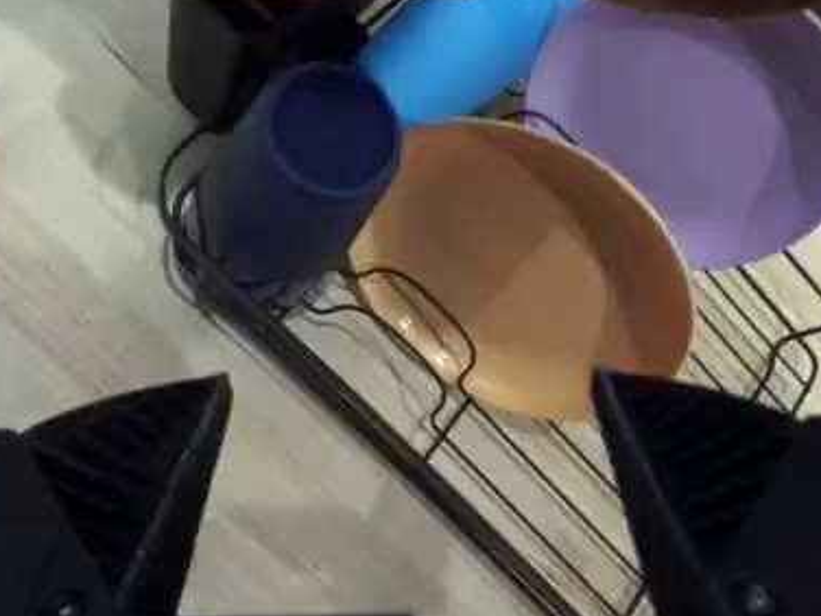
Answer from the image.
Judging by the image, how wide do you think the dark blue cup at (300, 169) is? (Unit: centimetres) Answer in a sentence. To fit around the dark blue cup at (300, 169), the fingers should spread 5.7 centimetres.
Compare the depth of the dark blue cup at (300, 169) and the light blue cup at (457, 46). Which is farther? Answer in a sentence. Of the dark blue cup at (300, 169) and the light blue cup at (457, 46), the one with the larger depth is the light blue cup.
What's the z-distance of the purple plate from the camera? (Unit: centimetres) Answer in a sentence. The range from the camera to the purple plate is 43.0 centimetres.
